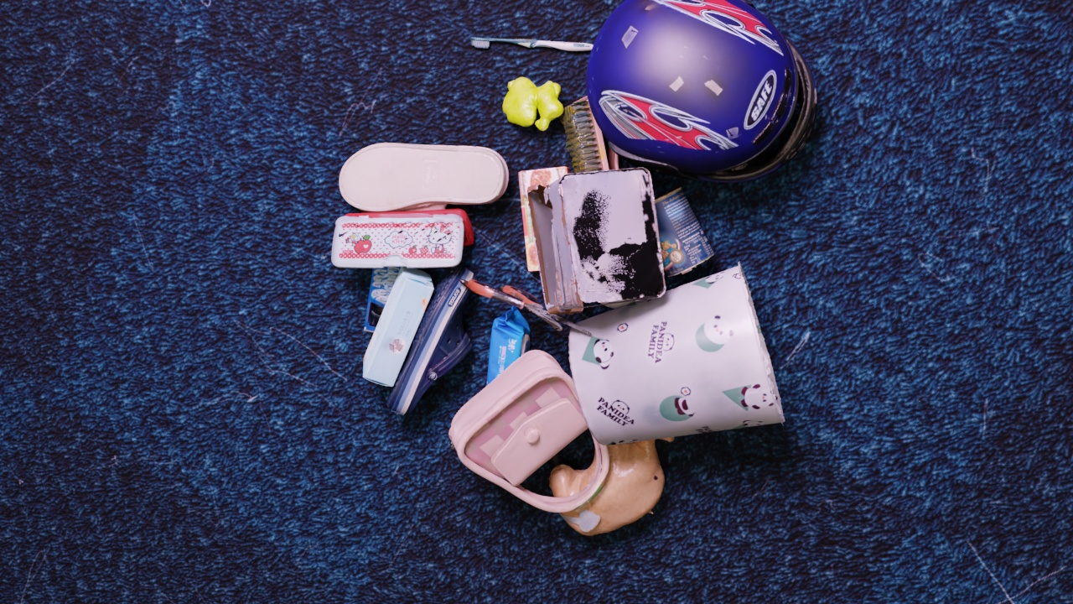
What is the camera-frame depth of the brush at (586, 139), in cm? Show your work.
Opposite edges: (570, 103), (606, 170)
Real span parallel to the image plane ~ 11.0 cm
Apparent span = sqrt((606 - 570)**2 + (170 - 103)**2) = 76 px
Focal length ~ 770 px
Distance = focal length * real span / apparent span = 770 * 11.0 / 76 = 111.4 cm
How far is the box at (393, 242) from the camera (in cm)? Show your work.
Opposite edges: (332, 243), (473, 237)
Real span parallel to the image plane ~ 21.2 cm
Apparent span = sqrt((473 - 332)**2 + (243 - 237)**2) = 141 px
Distance = focal length * real span / apparent span = 770 * 21.2 / 141 = 115.8 cm
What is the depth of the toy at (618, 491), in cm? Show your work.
Opposite edges: (552, 495), (658, 455)
Real span parallel to the image plane ~ 17.4 cm
Apparent span = sqrt((658 - 552)**2 + (495 - 455)**2) = 113 px
Distance = focal length * real span / apparent span = 770 * 17.4 / 113 = 118.6 cm
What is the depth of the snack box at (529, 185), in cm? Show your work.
Opposite edges: (528, 169), (537, 272)
Real span parallel to the image plane ~ 15.6 cm
Apparent span = sqrt((537 - 528)**2 + (272 - 169)**2) = 103 px
Distance = focal length * real span / apparent span = 770 * 15.6 / 103 = 116.6 cm
